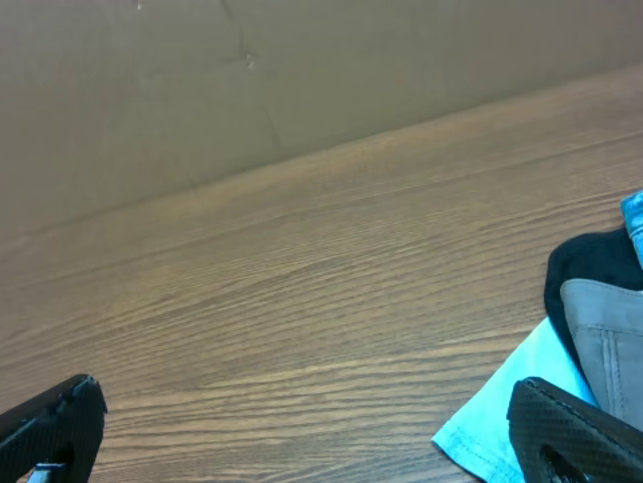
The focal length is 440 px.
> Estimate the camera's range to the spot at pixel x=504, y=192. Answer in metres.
0.409 metres
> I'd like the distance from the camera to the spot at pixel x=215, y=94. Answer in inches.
22.6 inches
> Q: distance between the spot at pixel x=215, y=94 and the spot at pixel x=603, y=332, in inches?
20.1 inches
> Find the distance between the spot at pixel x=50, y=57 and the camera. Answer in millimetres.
538 millimetres
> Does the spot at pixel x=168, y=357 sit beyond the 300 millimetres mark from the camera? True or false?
true
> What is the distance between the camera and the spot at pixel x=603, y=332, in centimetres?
23.5 centimetres
